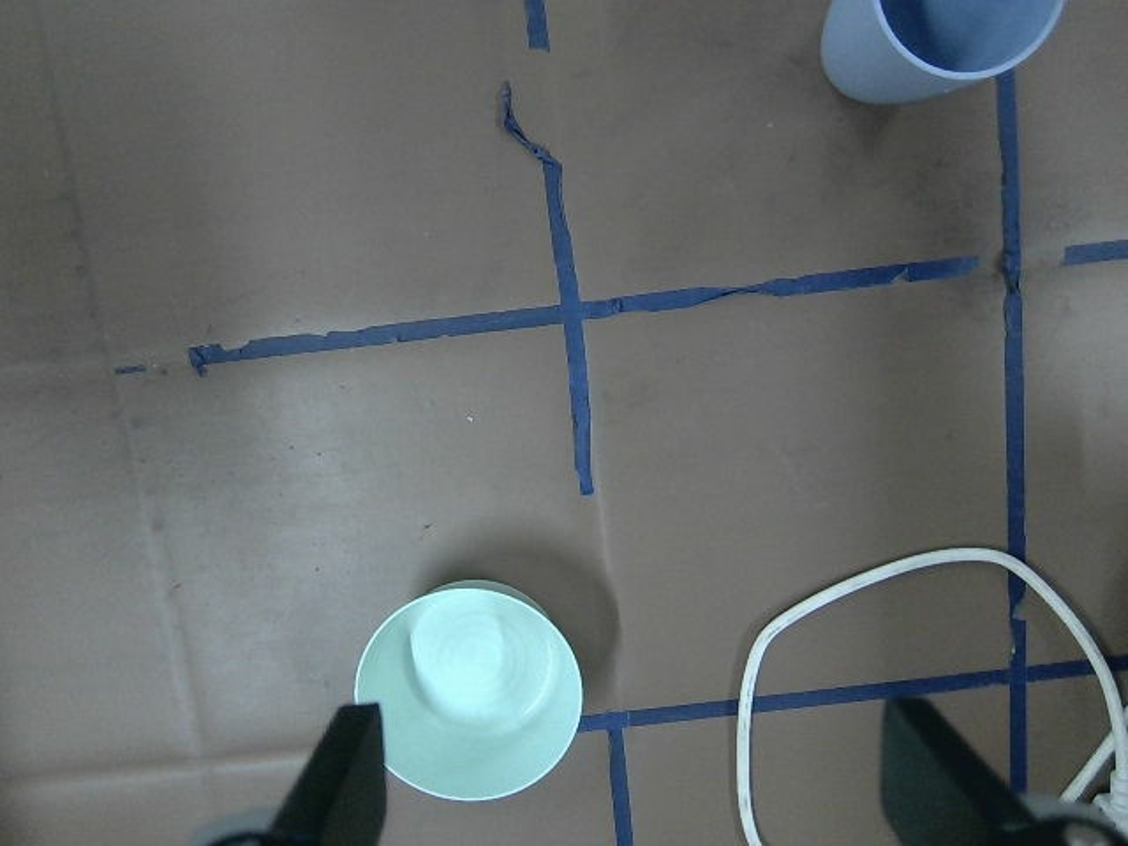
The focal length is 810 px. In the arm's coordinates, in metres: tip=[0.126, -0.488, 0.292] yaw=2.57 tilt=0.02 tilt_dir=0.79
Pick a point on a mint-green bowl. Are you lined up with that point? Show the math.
Mint-green bowl: pixel (467, 691)
Going straight down, the gripper lands at: (593, 469)
Error right in the image ≈ -0.074 m
Error up in the image ≈ -0.129 m
Image right, in the arm's axes = (cos(yaw), sin(yaw)) = (cos(2.57), sin(2.57)) = (-0.841, 0.541)
Image up, in the arm's axes = (-sin(yaw), cos(yaw)) = (-0.541, -0.841)
Move = error right × image right + error up × image up = -0.074 × (-0.841, 0.541) + (-0.129) × (-0.541, -0.841) = (0.132, 0.068) m
Goal = tip + move = (0.126, -0.488) + (0.132, 0.068) = (0.258, -0.420) m
Length of the move = √(0.132² + 0.068²) = 0.148 m
Lined up (within 0.02 m)? 0.148 ≥ 0.02, so no
